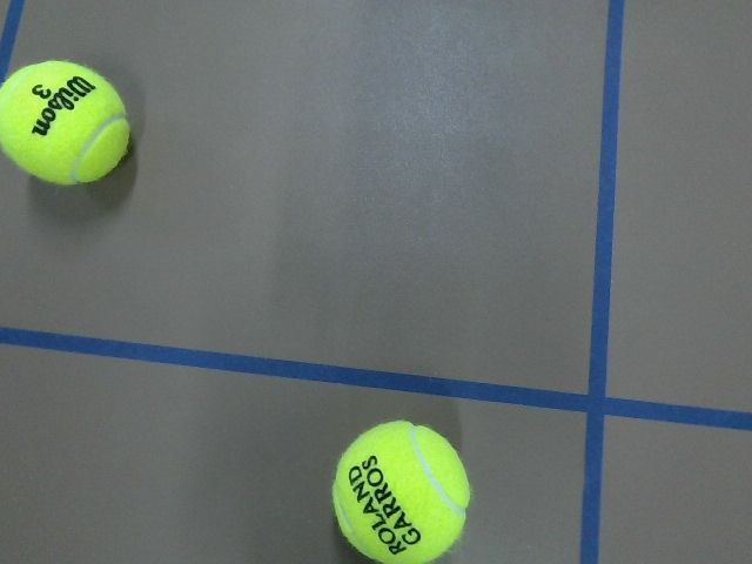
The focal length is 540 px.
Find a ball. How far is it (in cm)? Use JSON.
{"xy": [401, 490], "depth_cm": 25.1}
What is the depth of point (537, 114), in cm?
34.2
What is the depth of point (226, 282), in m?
0.334
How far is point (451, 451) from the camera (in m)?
0.278
